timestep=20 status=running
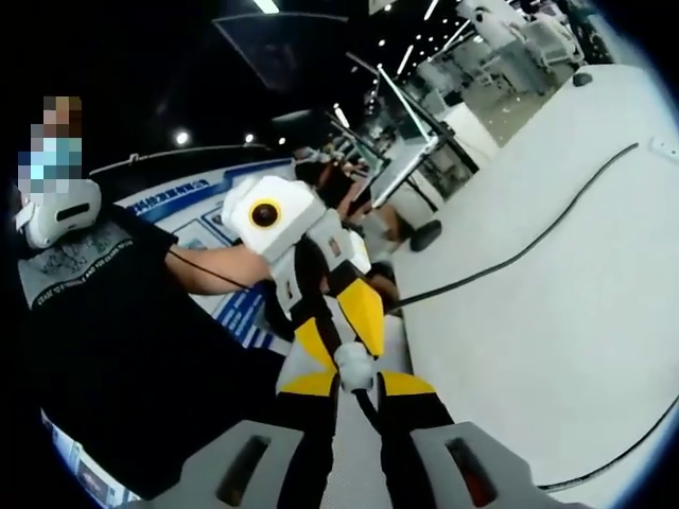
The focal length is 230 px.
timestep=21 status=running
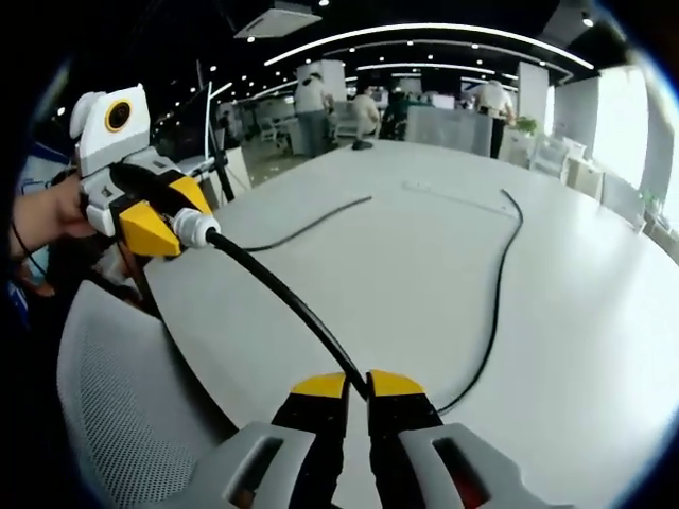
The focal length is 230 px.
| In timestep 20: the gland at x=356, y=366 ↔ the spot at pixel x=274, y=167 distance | 364.8 centimeters |
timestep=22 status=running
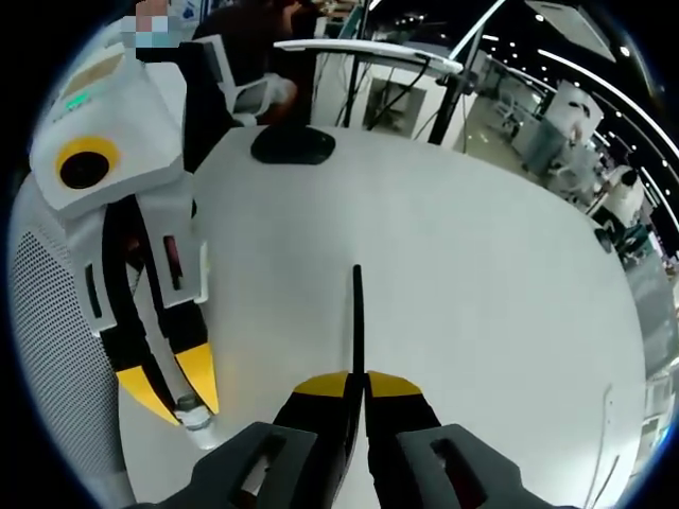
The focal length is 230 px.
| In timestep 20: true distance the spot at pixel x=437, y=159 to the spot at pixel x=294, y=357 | 268.9 centimeters |
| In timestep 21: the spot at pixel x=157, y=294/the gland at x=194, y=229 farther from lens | the spot at pixel x=157, y=294 |
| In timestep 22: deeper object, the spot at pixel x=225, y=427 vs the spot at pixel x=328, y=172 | the spot at pixel x=328, y=172 |
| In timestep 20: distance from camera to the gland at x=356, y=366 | 11.1 centimeters |
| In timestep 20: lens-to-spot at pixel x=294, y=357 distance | 31.4 centimeters |
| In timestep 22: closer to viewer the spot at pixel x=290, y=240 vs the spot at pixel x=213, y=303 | the spot at pixel x=213, y=303 |
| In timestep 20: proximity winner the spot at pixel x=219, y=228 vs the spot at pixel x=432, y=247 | the spot at pixel x=432, y=247 |
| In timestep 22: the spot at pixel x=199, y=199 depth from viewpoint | 18.9 centimeters |
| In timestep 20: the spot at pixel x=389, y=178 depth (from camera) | 65.7 centimeters |
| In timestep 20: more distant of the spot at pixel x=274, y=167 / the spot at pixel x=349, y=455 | the spot at pixel x=274, y=167 |
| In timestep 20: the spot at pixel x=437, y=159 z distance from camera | 232.3 centimeters |
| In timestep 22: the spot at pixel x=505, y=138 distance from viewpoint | 274.2 centimeters |
